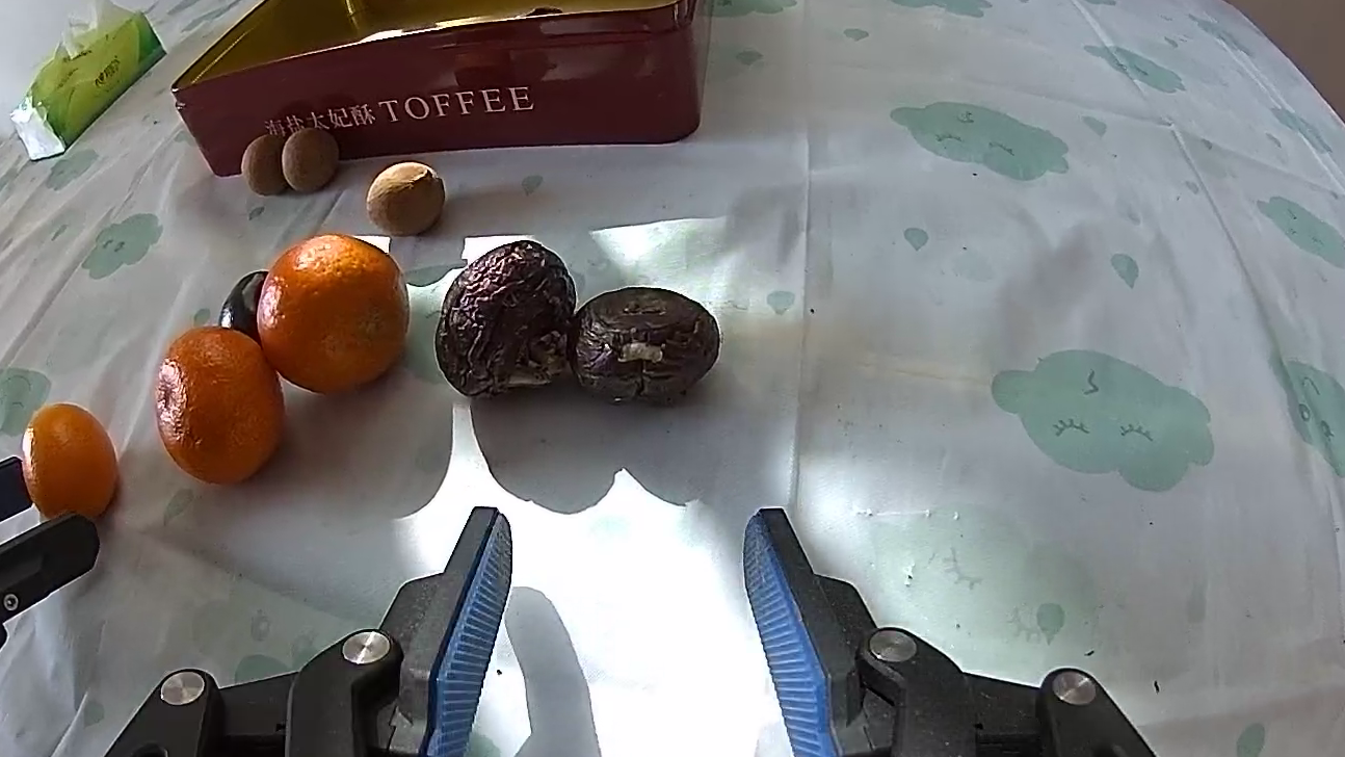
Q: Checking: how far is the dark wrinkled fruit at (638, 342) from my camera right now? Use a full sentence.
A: In camera coordinates, the dark wrinkled fruit at (638, 342) has a depth of 13.5 cm.
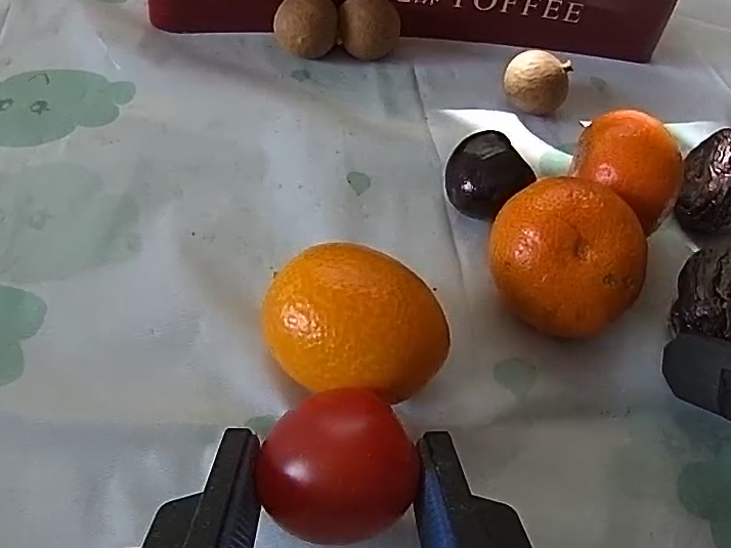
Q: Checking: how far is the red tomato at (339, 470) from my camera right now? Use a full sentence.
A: In camera coordinates, the red tomato at (339, 470) has a depth of 10.6 cm.
